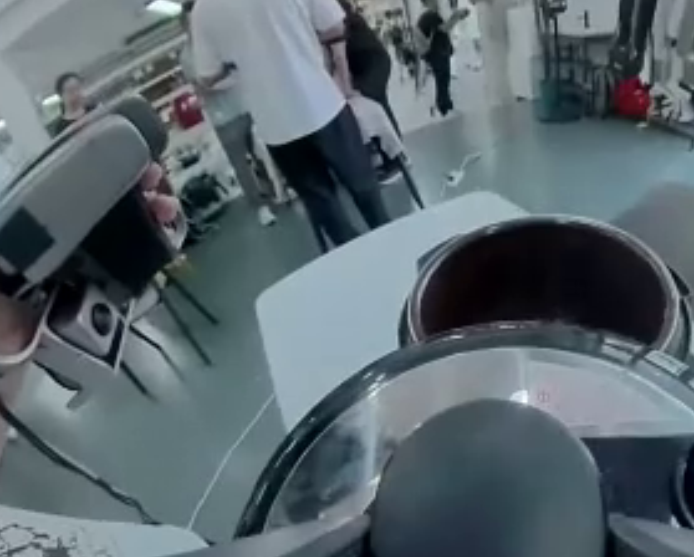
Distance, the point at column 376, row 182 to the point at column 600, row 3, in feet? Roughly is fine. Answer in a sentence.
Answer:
The straight-line distance between the point at column 376, row 182 and the point at column 600, row 3 is 12 ft.
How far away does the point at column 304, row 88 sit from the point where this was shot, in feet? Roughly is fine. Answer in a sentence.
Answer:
In this image, the depth of the point at column 304, row 88 is roughly 6 ft.
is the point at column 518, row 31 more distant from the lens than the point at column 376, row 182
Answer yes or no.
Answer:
yes
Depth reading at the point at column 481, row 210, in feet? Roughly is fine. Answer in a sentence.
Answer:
The distance from the camera to the point at column 481, row 210 is 3 ft.
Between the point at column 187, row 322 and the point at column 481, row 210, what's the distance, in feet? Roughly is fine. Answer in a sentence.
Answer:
As the crow flies, the point at column 187, row 322 to the point at column 481, row 210 is 8 ft.
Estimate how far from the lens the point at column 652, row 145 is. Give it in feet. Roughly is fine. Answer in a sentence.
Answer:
The camera sees the point at column 652, row 145 at a depth of 9 ft.
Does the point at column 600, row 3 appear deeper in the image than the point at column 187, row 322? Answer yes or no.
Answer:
yes
